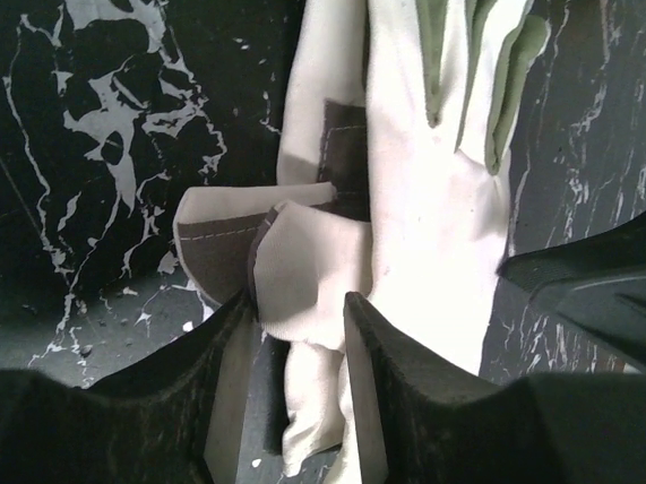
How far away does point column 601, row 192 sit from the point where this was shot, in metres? It's 0.393 m away.
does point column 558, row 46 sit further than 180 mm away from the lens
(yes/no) Yes.
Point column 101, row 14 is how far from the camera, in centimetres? 12.2 cm, roughly.
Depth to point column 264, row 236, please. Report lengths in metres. It's 0.145 m away.
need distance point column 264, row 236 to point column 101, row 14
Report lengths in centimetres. Approximately 8.0 cm.
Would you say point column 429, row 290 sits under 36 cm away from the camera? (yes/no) Yes.
